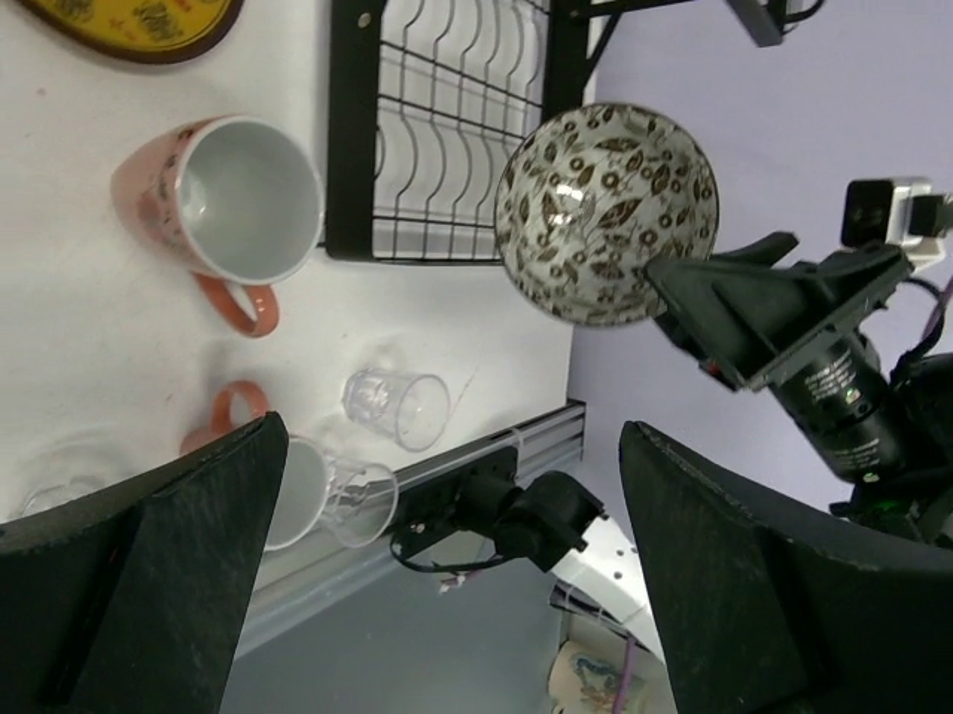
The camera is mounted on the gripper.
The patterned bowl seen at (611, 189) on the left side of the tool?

no

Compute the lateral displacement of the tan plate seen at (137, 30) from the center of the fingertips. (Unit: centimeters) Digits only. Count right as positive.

-18.1

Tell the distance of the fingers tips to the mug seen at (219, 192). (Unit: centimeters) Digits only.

28.4

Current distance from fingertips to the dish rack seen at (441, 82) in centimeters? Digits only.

43.6

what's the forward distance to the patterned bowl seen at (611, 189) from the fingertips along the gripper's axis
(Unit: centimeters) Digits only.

19.4

